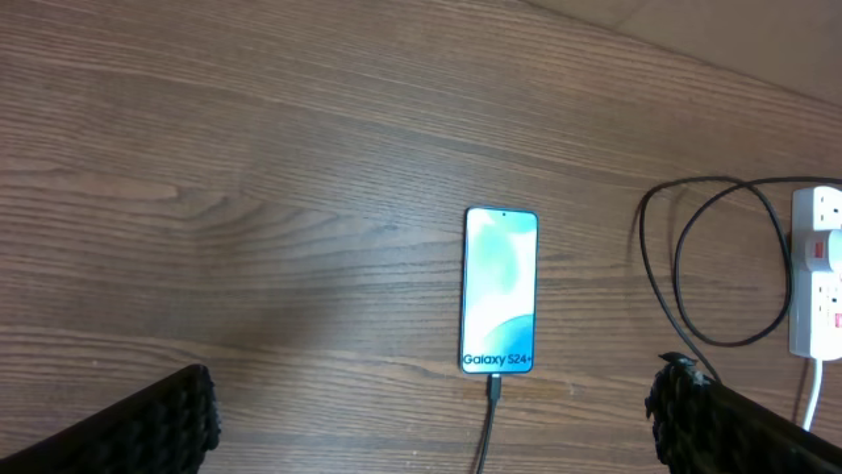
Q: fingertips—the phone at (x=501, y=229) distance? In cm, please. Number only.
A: 33.2
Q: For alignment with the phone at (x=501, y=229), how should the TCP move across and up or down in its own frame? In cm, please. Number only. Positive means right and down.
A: 7.8, 10.3
